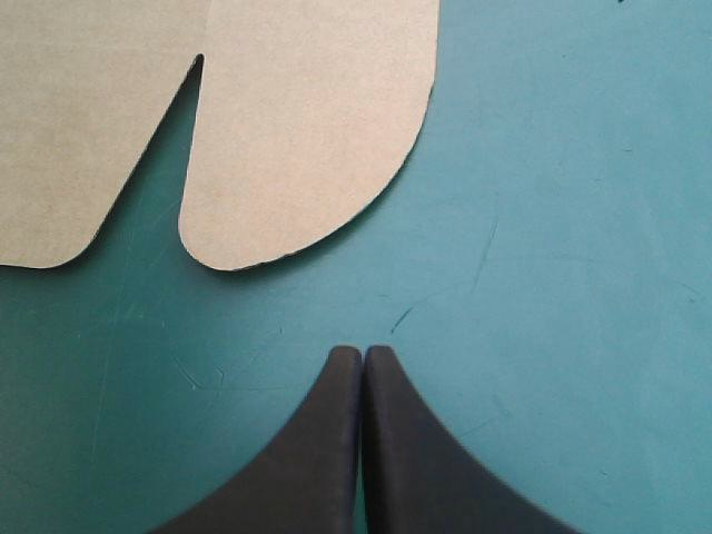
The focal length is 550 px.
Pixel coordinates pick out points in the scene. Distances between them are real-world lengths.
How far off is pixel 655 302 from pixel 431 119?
0.359ft

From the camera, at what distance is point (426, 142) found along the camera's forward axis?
0.224 m

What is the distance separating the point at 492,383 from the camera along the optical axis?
0.638 ft

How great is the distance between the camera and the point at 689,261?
206mm

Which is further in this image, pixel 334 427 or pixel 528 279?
pixel 528 279

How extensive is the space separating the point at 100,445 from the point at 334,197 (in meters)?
0.122

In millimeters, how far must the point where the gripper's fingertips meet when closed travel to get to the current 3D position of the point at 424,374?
79

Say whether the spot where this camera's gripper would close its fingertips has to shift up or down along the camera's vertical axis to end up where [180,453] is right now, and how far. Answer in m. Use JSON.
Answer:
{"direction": "down", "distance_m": 0.042}

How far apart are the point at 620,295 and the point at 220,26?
0.643 ft

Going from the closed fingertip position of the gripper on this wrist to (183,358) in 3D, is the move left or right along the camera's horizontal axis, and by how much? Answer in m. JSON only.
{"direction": "left", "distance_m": 0.064}

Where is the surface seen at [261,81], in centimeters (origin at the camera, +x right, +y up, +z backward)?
(-3.9, 6.7, -23.2)

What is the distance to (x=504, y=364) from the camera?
196 millimetres

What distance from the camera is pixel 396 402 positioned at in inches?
3.66

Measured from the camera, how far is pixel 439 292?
205 millimetres

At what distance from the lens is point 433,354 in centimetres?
19.8

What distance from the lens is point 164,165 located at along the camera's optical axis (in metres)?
0.225

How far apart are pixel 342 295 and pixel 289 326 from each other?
0.89 inches

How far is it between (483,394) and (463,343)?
0.019 metres

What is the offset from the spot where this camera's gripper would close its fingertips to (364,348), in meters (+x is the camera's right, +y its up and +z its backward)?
(0.002, -0.007, -0.076)

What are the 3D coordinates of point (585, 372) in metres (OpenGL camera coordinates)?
(0.081, -0.046, -0.194)

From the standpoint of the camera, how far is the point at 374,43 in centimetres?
23.7

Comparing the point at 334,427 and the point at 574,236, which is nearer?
the point at 334,427

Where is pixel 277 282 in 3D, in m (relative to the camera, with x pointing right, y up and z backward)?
(-0.029, -0.016, -0.209)

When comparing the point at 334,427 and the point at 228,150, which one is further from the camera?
the point at 228,150
